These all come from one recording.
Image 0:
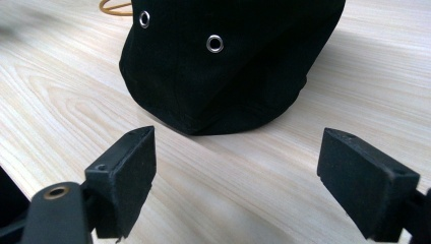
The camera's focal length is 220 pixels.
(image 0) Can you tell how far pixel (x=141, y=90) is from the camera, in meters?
0.159
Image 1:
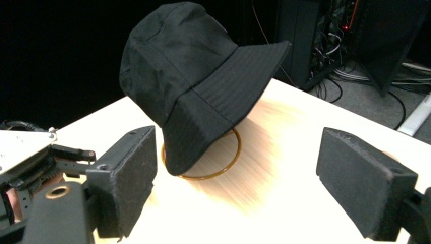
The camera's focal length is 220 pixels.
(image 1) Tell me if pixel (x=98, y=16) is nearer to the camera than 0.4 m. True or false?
false
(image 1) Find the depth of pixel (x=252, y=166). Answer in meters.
0.385
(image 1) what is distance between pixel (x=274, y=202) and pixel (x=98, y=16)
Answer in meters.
1.108
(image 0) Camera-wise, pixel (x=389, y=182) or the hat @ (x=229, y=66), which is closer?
pixel (x=389, y=182)
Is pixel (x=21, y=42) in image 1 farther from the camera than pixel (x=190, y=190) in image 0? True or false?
true
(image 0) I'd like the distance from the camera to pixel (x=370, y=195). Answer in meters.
0.068
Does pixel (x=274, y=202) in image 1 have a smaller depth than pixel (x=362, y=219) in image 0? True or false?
false
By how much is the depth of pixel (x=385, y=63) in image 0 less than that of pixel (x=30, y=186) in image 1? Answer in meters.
0.045
